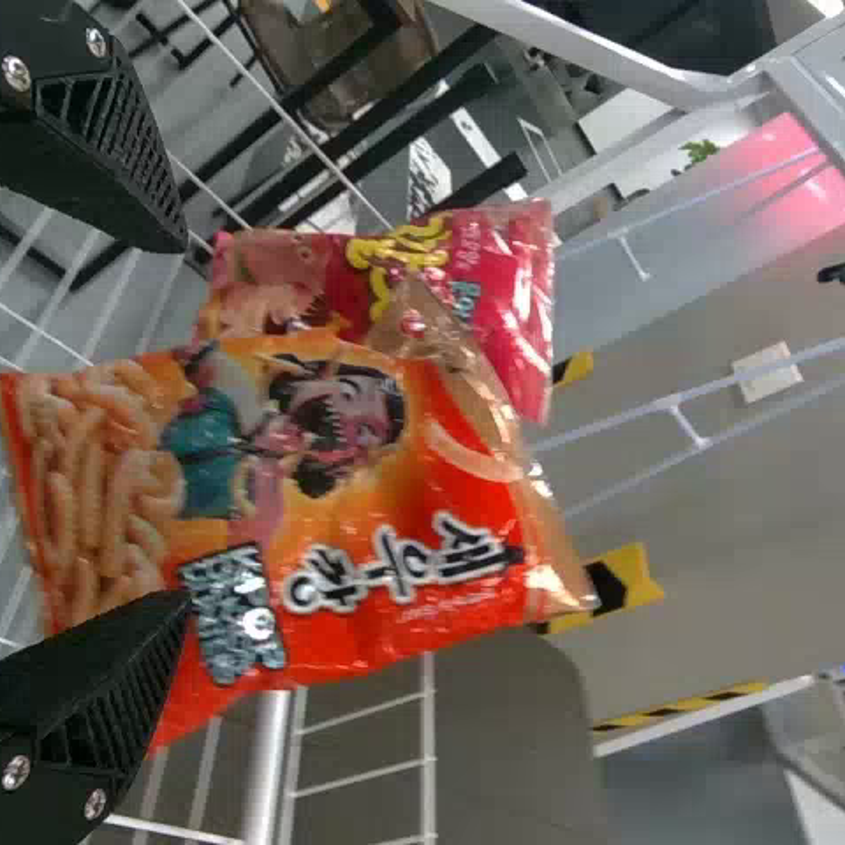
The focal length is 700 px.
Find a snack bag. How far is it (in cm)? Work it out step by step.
Position in the image: (484, 259)
Edge pixels: (220, 233), (552, 314)
Span in the image = sqrt((552 - 220)^2 + (314 - 233)^2) = 342 px
Physical span ≈ 19.2 cm
Distance = focal length * physical span / span in the image = 700 * 19.2 / 342 = 39.3 cm
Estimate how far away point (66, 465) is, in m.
0.276
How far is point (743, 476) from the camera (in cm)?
141.4
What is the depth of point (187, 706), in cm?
26.4
